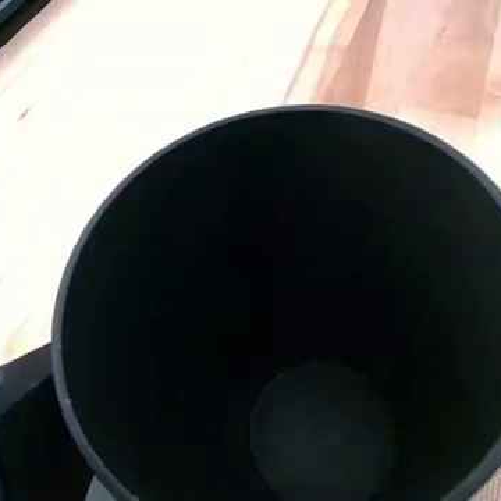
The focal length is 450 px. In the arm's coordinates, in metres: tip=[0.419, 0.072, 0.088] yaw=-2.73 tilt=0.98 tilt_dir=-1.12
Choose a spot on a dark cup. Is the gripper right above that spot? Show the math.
Dark cup: at (301, 329)
Spot straight below the gripper: (293, 414)
Offset right in the image ≈ 0.004 m
Offset up in the image ≈ 0.021 m
Image right, in the arm's axes = (cos(yaw), sin(yaw)) = (cos(-2.73), sin(-2.73)) = (-0.916, -0.400)
Image up, in the arm's axes = (-sin(yaw), cos(yaw)) = (0.400, -0.916)
Move = offset right * image right + offset up * image up = 0.004 * (-0.916, -0.400) + 0.021 * (0.400, -0.916) = (0.005, -0.021) m
New position = tip + move = (0.419, 0.072) + (0.005, -0.021) = (0.424, 0.051) m
Length of the move = sqrt(0.005^2 + (-0.021)^2) = 0.022 m
Lined up (within 0.02 m)? 0.022 >= 0.02, so no
